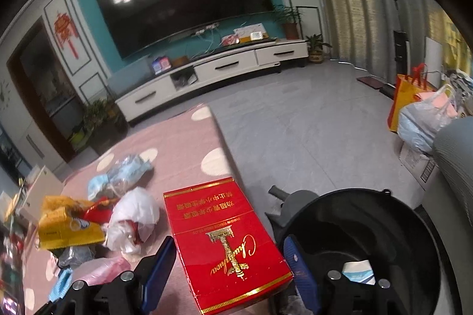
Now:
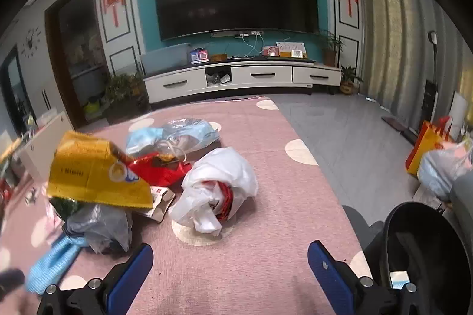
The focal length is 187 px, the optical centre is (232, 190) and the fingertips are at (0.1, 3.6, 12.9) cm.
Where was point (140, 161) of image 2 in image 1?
[90, 210]
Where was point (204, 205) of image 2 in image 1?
[122, 237]
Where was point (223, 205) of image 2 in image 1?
[133, 234]
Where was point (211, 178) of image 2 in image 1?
[120, 219]
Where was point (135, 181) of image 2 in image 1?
[88, 226]
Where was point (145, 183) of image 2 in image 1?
[96, 225]
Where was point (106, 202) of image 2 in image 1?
[75, 244]
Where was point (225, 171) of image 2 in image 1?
[126, 213]
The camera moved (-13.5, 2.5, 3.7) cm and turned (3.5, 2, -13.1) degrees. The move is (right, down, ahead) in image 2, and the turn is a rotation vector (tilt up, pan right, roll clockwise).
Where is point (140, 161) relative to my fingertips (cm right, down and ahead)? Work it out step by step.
Match in image 1: (90, 210)
Lens distortion: too large to triangulate
Depth by eye ≈ 18.9 cm
Right of the camera ≈ -10.3 cm
Down from the camera ≈ -3.3 cm
Offset = (right, down, depth) - fingertips = (-10.3, -3.3, 18.9) - (0.1, 3.6, 12.9) = (-10.4, -6.9, 6.0) cm
Is that point where the fingertips would close? no
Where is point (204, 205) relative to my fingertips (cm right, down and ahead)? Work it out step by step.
Match in image 1: (122, 237)
Lens distortion: too large to triangulate
Depth by eye ≈ 15.5 cm
Right of the camera = (x - centre x) · depth / focal length = (204 - 232) · 15.5 / 187 = -2.3 cm
Down from the camera = (y - centre y) · depth / focal length = (205 - 190) · 15.5 / 187 = 1.2 cm
Offset = (right, down, depth) - fingertips = (-2.3, 1.2, 15.5) - (0.1, 3.6, 12.9) = (-2.4, -2.4, 2.6) cm
Is that point where the fingertips would close? no
